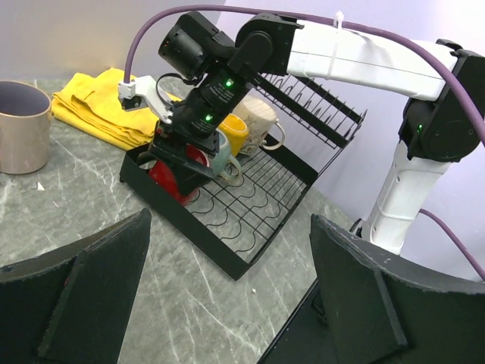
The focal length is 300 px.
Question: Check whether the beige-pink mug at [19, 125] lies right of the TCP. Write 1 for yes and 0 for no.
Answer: 0

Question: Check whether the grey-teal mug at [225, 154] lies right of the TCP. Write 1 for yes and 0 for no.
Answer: 0

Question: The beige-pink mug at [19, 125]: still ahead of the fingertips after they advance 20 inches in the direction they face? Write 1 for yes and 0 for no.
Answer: 0

